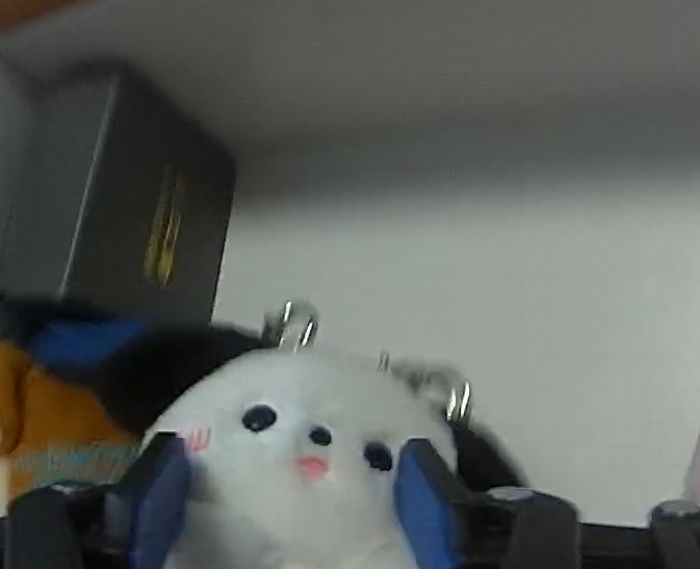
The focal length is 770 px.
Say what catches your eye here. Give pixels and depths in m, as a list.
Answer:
- white plush toy (296, 458): 0.127 m

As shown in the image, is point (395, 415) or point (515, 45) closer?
point (395, 415)

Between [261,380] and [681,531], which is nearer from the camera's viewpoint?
[681,531]

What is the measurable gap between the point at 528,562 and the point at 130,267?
16.3cm

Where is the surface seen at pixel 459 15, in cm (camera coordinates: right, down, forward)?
(2.8, -6.6, 18.4)

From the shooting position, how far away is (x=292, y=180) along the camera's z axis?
0.841ft

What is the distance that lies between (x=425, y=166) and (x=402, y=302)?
0.140ft

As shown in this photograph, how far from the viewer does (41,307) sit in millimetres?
195

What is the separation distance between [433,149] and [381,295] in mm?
48

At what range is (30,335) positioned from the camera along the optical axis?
0.649ft

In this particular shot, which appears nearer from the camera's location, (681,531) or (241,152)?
(681,531)

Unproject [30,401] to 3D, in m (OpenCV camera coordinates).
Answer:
(-0.085, 0.031, 0.195)

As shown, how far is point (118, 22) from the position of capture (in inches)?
7.90

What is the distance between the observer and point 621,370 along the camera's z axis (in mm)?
193

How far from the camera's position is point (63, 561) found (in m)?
0.073

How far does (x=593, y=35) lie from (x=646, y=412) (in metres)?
0.096

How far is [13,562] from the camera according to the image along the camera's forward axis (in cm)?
7.3

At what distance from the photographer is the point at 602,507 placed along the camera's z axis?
0.606 ft
